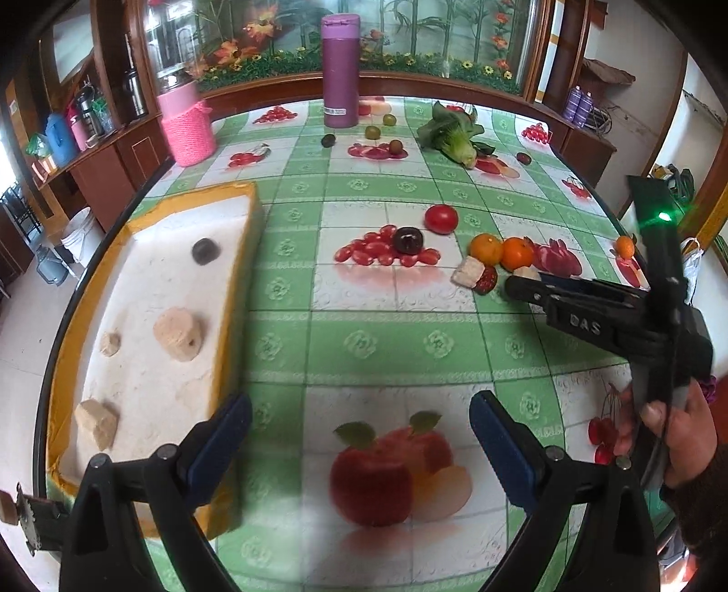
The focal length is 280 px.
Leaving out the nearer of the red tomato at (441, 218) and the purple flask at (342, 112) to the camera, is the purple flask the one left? yes
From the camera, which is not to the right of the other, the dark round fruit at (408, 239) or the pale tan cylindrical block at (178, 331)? the pale tan cylindrical block
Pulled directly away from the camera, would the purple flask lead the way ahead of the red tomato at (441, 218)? yes
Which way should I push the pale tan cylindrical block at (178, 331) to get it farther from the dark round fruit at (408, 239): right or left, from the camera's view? left
